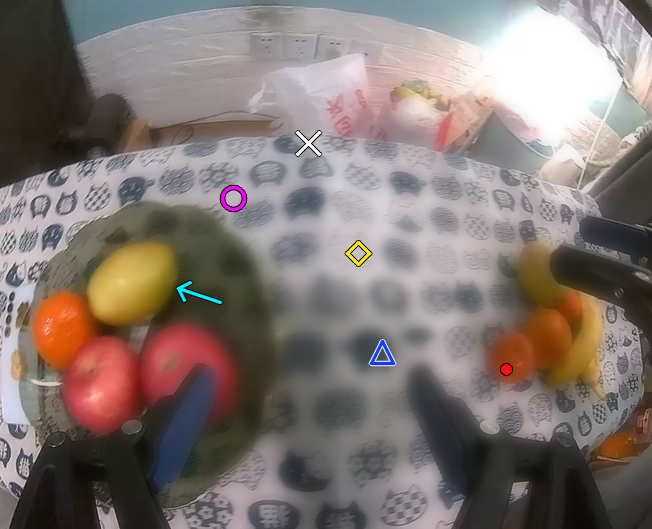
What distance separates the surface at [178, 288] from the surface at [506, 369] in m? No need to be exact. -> 0.30 m
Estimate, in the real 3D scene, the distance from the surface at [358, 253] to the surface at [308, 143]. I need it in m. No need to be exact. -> 0.14 m
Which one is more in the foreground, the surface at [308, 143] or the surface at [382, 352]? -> The surface at [382, 352]
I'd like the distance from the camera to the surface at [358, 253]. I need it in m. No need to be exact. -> 0.25 m
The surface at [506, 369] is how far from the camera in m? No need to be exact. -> 0.21 m
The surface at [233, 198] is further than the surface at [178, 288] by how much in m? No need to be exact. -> 0.04 m
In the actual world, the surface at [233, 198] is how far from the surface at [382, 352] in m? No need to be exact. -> 0.20 m
